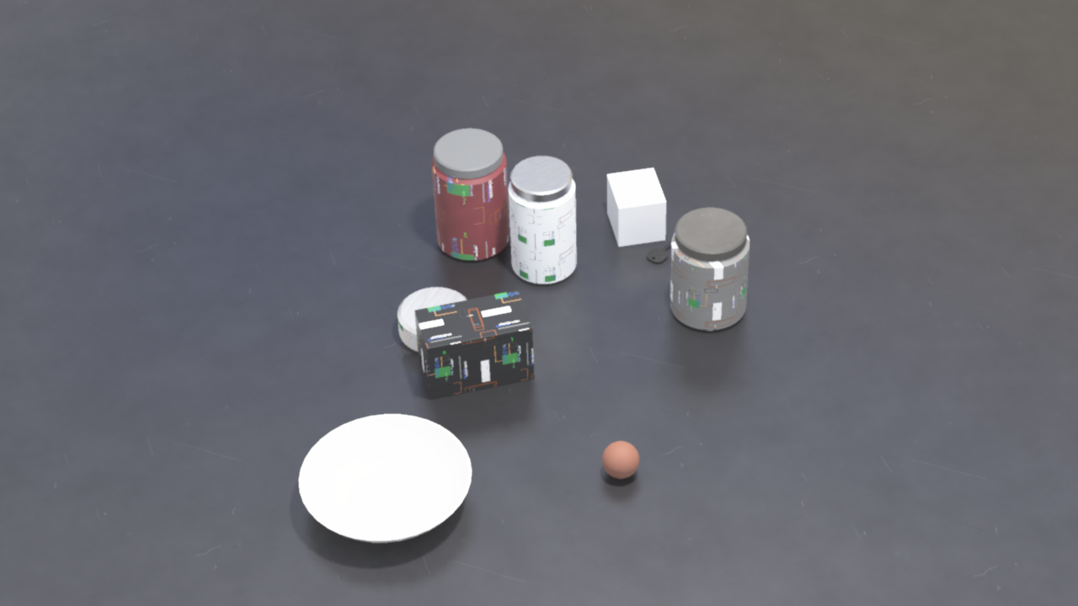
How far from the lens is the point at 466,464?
2189mm

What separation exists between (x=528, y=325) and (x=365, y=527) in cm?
29.4

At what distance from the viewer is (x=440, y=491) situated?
7.223 feet

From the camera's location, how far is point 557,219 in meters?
2.39

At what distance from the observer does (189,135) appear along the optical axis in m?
2.69

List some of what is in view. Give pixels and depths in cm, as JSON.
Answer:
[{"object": "ball", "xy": [621, 459], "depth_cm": 219.3}, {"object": "bowl", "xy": [385, 478], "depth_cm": 222.3}]

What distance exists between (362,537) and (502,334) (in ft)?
0.97

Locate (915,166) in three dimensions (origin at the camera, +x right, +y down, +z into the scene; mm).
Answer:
(474, -172, 2605)

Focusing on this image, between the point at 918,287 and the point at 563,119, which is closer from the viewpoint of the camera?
the point at 918,287

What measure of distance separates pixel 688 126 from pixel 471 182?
0.39m

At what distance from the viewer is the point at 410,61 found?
2800 millimetres

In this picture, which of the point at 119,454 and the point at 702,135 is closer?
the point at 119,454

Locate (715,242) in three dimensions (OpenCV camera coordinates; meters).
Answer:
(0.198, -0.067, 2.319)

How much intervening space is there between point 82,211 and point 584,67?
692 millimetres

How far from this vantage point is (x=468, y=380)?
2.31 m

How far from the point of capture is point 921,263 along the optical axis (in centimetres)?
246.6

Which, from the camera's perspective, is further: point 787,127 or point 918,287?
point 787,127

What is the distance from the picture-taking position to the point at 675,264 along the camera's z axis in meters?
2.35
